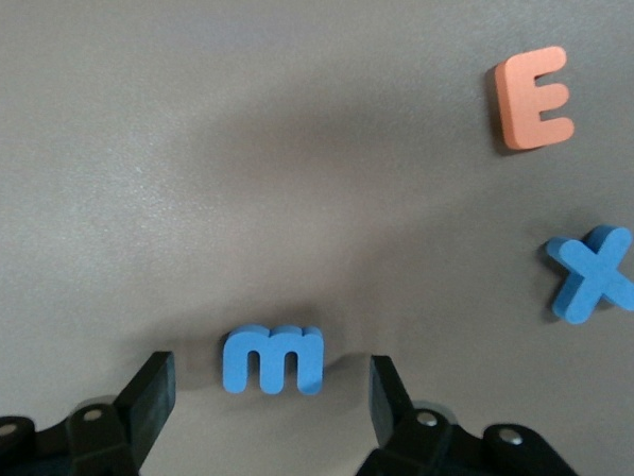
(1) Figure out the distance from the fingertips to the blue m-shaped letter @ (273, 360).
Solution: My estimate: 0.8 in.
